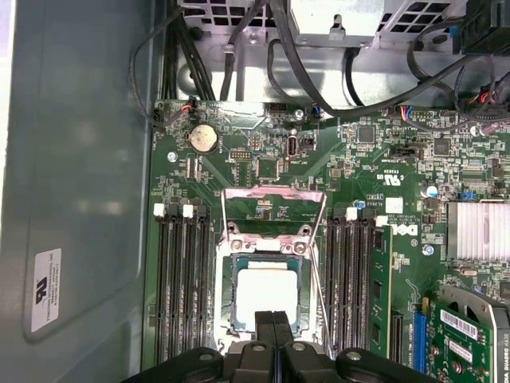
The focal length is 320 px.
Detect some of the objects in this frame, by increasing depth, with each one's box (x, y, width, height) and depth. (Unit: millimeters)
- black cable: [269, 0, 208, 120]; 170 mm
- black cable: [128, 9, 57, 119]; 221 mm
- black cable: [453, 56, 57, 67]; 221 mm
- silver heat sink: [448, 203, 62, 58]; 227 mm
- black cable: [406, 18, 56, 85]; 227 mm
- green computer motherboard: [143, 102, 367, 279]; 232 mm
- black cable: [344, 48, 21, 58]; 250 mm
- black cable: [267, 39, 29, 65]; 252 mm
- black cable: [220, 0, 47, 101]; 256 mm

